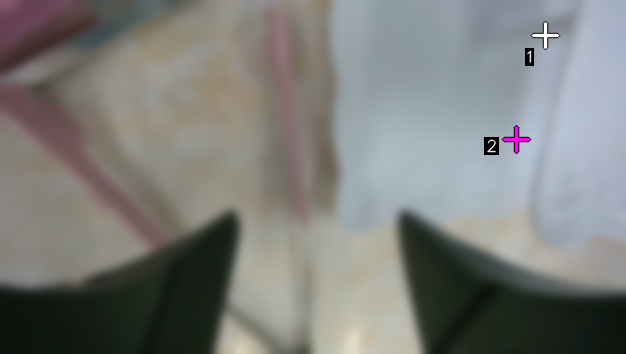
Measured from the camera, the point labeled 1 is 191 mm away.
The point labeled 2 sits 249 mm from the camera.
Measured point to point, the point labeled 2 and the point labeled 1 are 83 mm apart.
